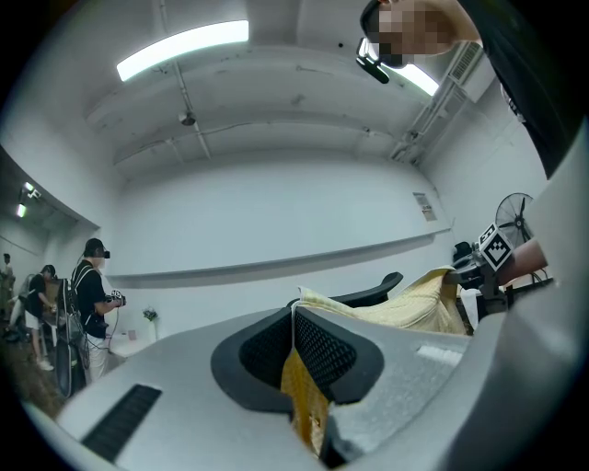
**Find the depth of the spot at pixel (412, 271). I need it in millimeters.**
Estimated at 1467 millimeters.

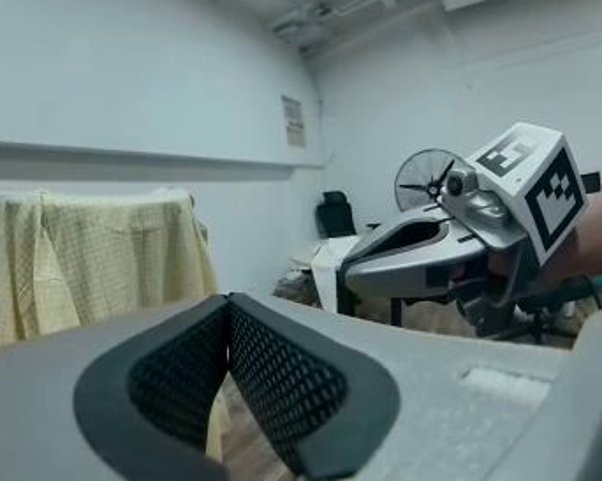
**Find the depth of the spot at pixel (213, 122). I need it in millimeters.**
Estimated at 1668 millimeters.

